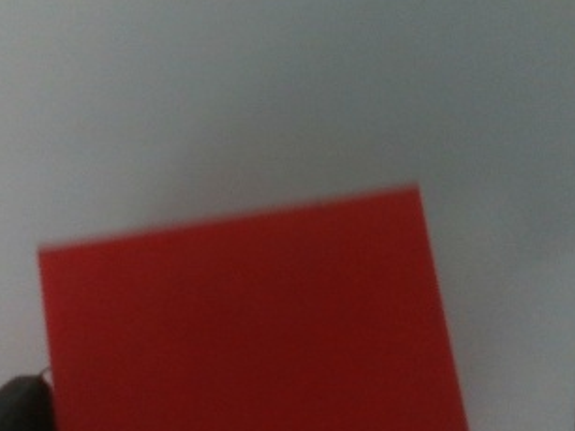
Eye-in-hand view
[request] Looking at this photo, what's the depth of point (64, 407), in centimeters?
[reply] Somewhere near 11.2 cm.
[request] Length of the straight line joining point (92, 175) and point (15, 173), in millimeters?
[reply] Estimated: 16 mm.
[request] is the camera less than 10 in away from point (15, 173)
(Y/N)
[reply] Y.
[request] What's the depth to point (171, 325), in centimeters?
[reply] It's about 11.6 cm away.
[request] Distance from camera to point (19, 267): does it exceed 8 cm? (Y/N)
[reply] Y.
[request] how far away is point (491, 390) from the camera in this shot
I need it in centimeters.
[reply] 18.8 cm from the camera.
